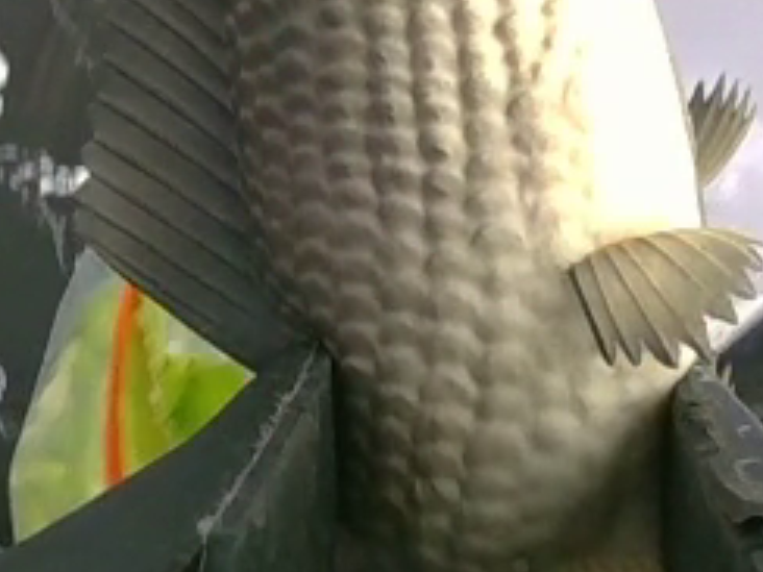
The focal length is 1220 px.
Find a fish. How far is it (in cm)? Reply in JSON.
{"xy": [404, 135], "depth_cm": 12.7}
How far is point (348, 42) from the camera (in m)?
0.126
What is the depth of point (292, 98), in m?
0.129
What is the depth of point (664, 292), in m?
0.130
